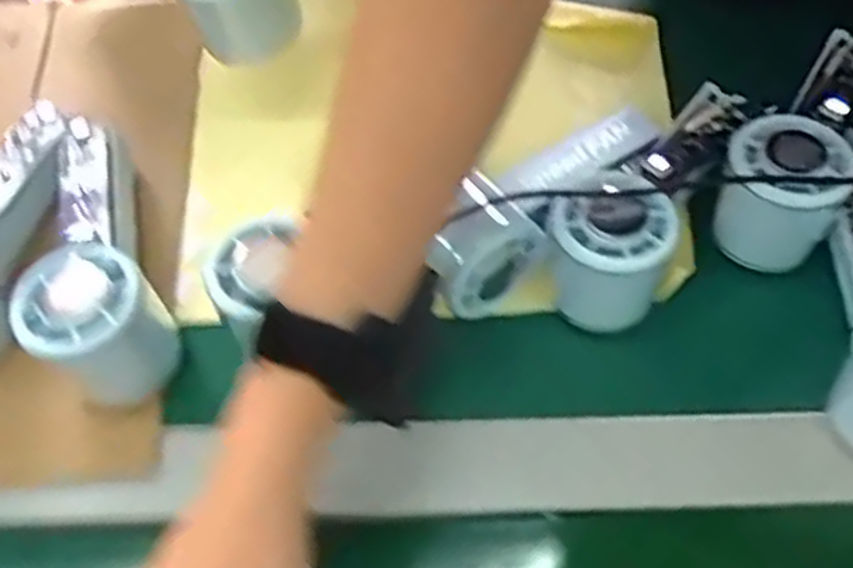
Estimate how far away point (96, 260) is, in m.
0.405
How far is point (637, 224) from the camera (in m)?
0.412
